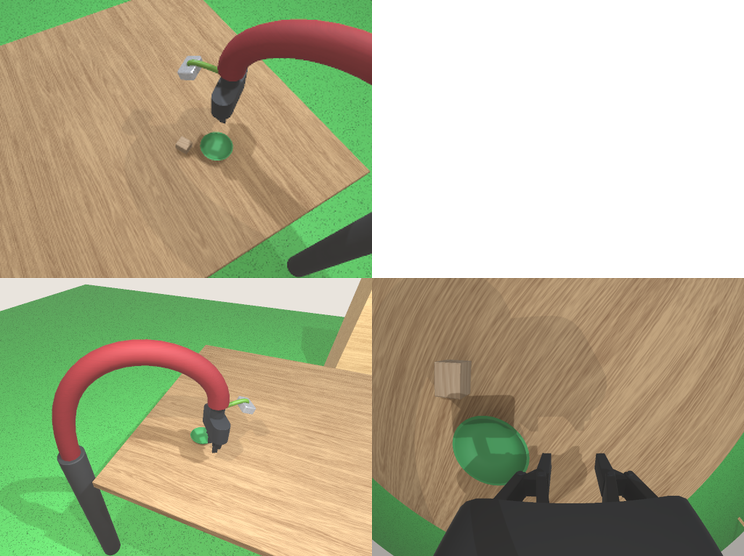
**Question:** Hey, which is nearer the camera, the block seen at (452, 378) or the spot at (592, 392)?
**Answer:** Comparing how far the block seen at (452, 378) and the spot at (592, 392) are from the camera, the nearer is the block seen at (452, 378).

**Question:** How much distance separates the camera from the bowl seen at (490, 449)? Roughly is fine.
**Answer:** In this image, the depth of the bowl seen at (490, 449) is roughly 21 cm.

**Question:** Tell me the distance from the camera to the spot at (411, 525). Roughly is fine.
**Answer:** The distance from the camera to the spot at (411, 525) comes out to 144 cm.

